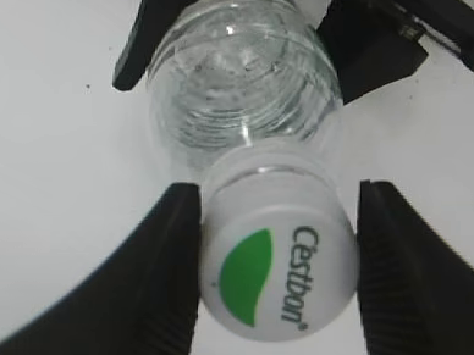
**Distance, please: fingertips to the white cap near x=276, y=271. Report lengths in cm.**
About 0.9 centimetres straight-line.

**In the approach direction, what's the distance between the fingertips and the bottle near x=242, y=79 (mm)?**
Estimated 64 millimetres.

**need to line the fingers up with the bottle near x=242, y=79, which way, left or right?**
Left, that's it.

